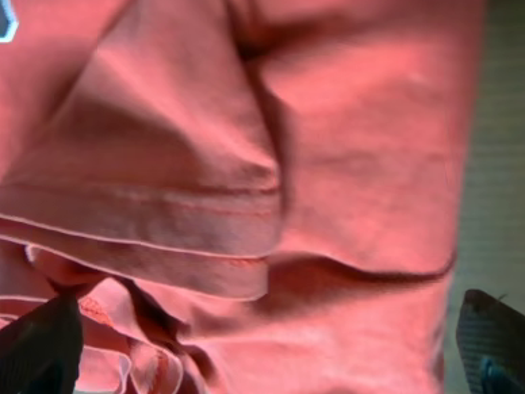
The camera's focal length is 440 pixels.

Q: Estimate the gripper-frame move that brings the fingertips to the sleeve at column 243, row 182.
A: left by 0.3 inches, then up by 0.4 inches, then forward by 2.0 inches
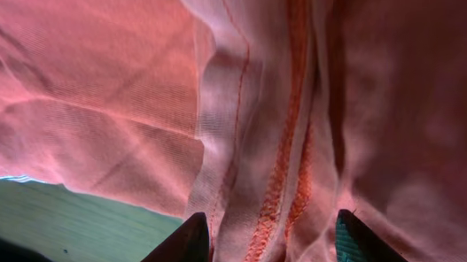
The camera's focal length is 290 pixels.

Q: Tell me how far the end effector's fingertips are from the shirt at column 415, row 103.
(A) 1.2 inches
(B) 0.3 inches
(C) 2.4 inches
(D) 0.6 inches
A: (C) 2.4 inches
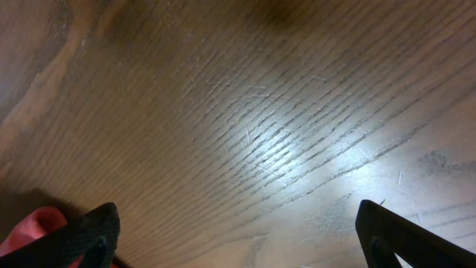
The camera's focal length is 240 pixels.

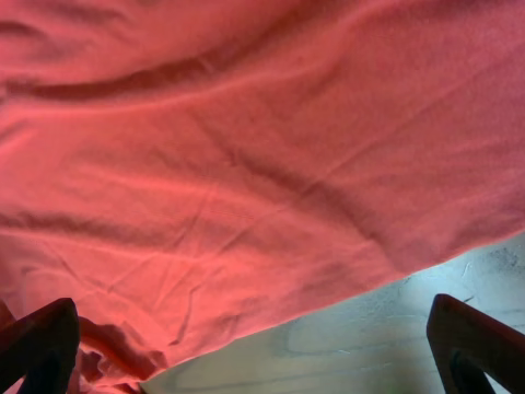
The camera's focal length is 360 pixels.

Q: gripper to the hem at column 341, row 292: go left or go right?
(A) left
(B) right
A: (B) right
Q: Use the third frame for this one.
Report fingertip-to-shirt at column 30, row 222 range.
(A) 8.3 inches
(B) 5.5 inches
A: (A) 8.3 inches
